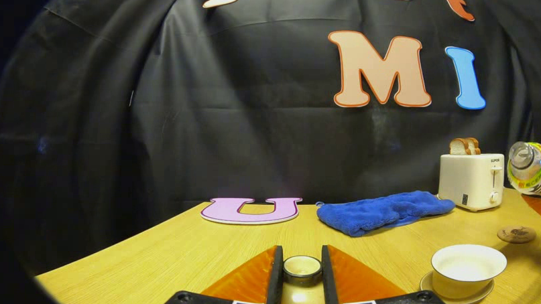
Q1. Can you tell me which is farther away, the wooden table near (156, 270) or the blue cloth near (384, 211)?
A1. That would be the blue cloth.

